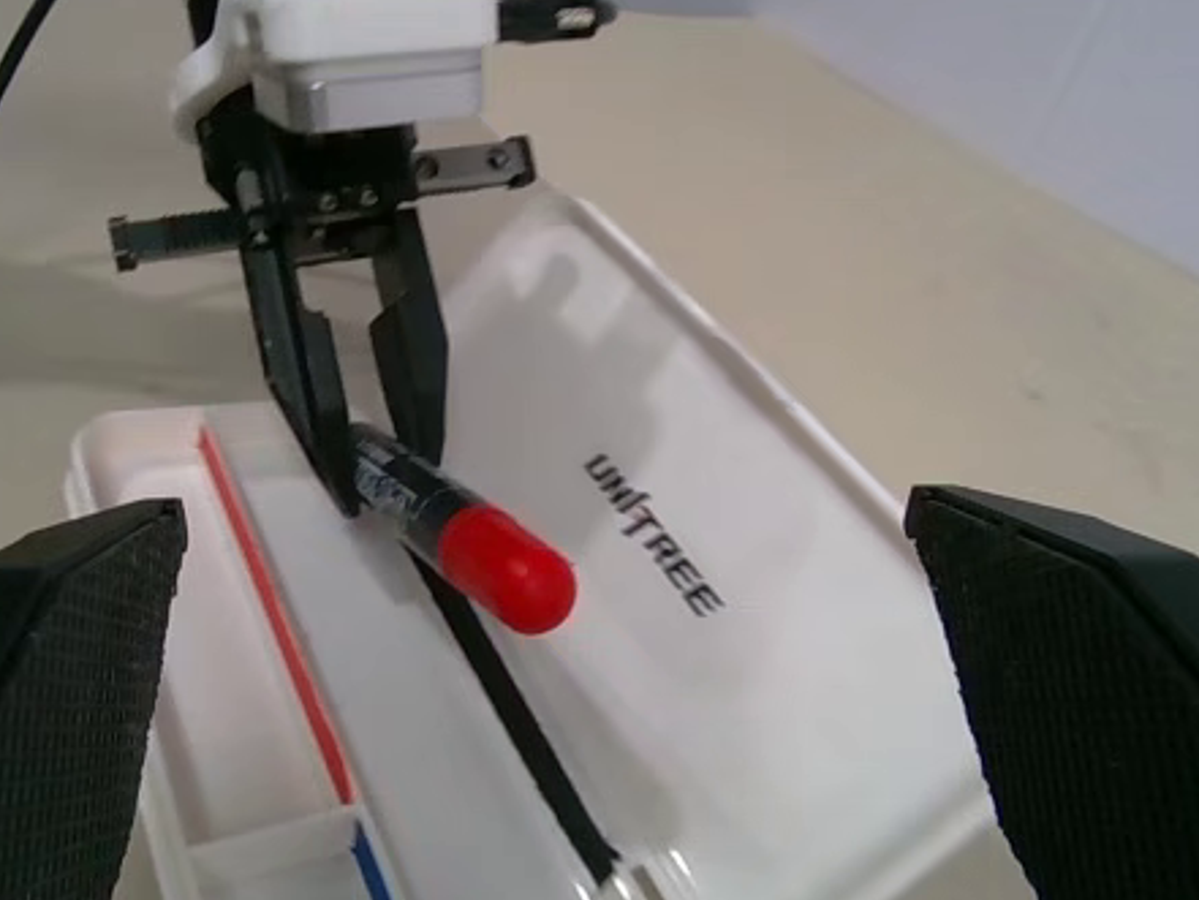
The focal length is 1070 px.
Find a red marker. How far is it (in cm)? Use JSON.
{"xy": [485, 553], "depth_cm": 21.7}
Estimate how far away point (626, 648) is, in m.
0.279
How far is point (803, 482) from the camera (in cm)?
26.3
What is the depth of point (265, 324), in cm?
26.2
